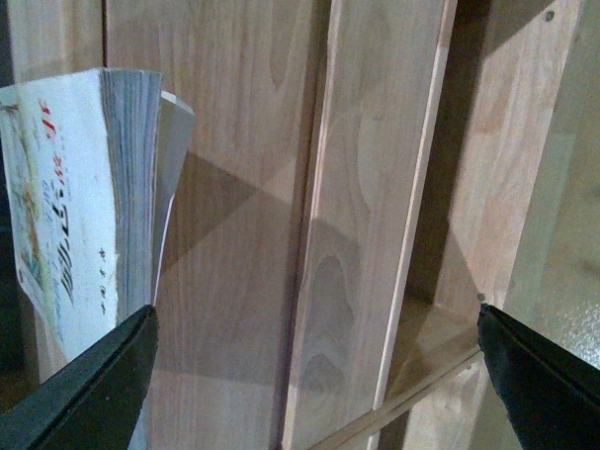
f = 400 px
(1) How deep is the drawer fronts located at 363,187 relative to the fingertips, in the gripper's pointing direction?
Solution: 0.252 m
(2) Exercise: find the lateral displacement from the fingertips to the drawer fronts located at 363,187.
Solution: right by 0.063 m
(3) In this picture, the paperback located at 70,219 is left of the gripper or right?
Solution: left
